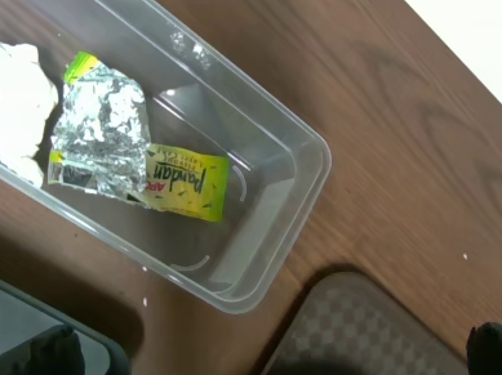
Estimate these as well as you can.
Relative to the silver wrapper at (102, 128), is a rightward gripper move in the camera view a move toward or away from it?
away from
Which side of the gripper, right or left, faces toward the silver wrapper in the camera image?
left
